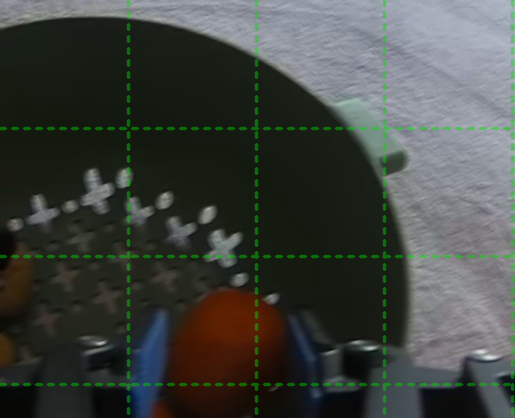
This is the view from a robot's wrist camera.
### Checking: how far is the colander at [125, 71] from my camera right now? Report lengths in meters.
0.215

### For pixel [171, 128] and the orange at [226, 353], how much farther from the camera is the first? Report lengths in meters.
0.071

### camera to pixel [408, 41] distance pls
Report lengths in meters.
0.364

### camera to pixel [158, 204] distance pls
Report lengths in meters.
0.248

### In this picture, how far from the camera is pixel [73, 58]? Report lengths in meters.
0.208

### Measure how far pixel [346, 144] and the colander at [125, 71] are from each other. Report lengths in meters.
0.093

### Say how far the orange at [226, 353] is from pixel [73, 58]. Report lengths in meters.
0.129

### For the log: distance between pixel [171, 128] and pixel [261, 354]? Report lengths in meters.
0.109

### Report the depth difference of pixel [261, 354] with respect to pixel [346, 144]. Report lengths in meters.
-0.027

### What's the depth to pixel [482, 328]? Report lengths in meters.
0.234

